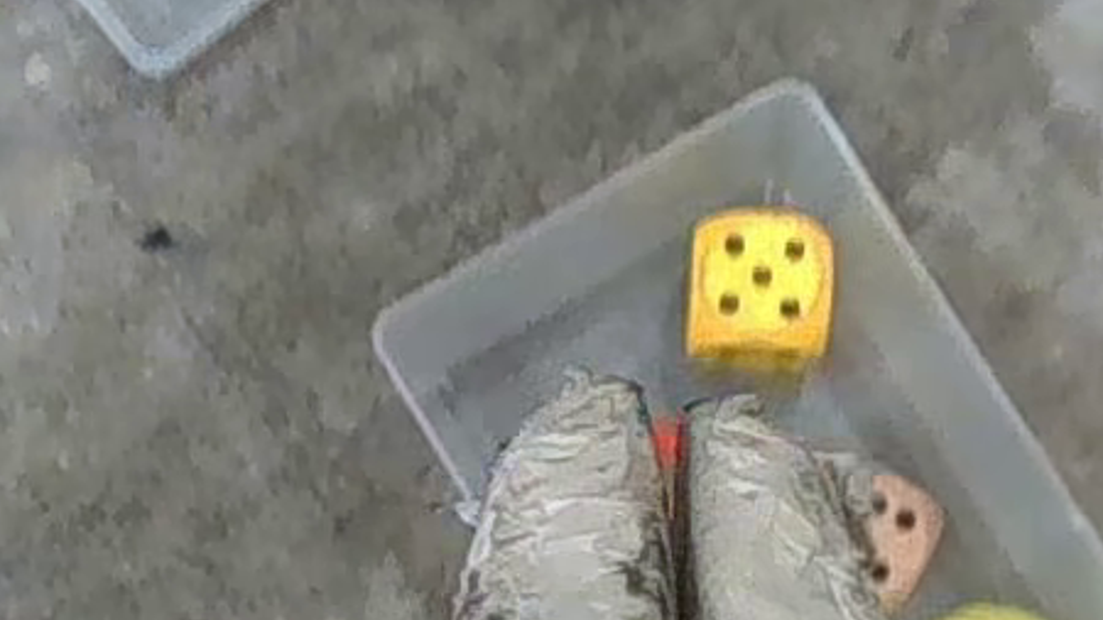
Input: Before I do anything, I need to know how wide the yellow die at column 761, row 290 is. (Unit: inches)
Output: Approximately 2.1 inches.
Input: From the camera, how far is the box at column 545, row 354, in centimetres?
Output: Approximately 62.9 centimetres.
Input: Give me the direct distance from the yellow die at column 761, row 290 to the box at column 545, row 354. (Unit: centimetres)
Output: Approximately 9.7 centimetres.
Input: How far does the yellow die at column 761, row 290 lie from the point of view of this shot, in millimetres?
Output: Approximately 574 millimetres.
